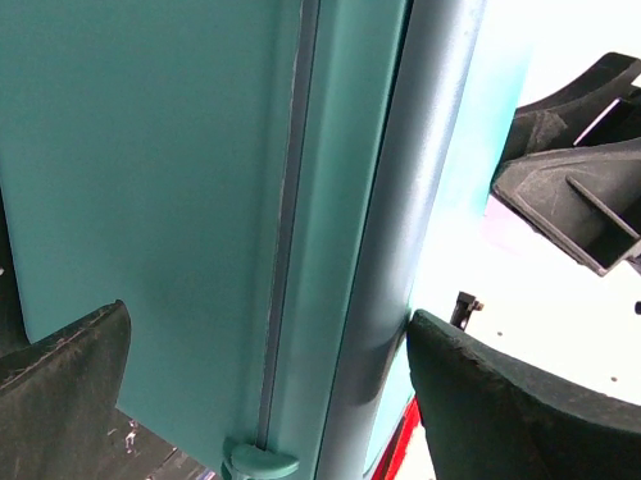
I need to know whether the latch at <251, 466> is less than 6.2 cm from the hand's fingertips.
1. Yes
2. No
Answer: 1.
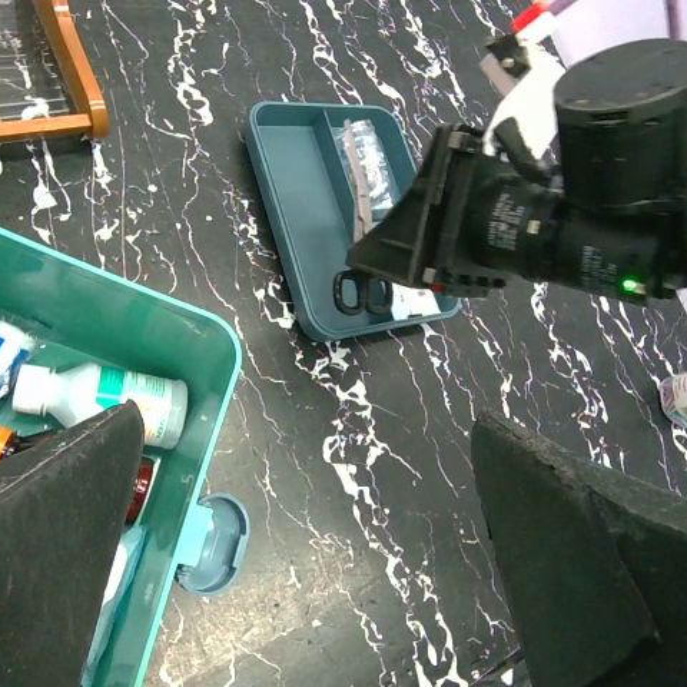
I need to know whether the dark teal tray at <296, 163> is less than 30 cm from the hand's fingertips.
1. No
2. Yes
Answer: 1.
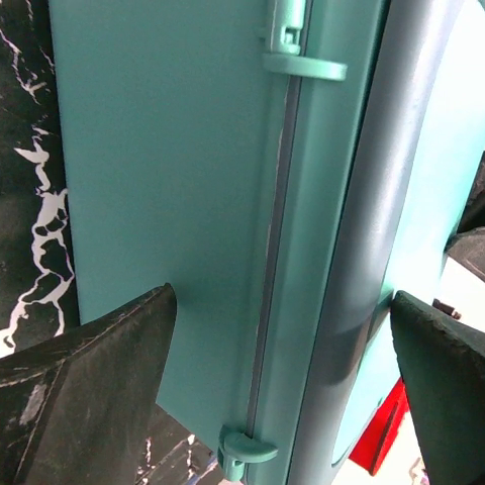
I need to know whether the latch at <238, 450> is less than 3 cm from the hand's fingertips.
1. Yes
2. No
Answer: 2.
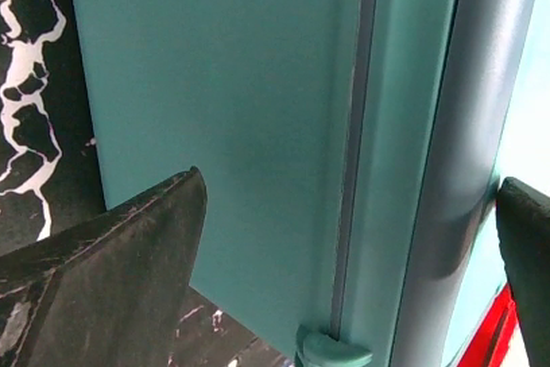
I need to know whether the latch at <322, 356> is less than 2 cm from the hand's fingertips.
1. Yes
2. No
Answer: 2.
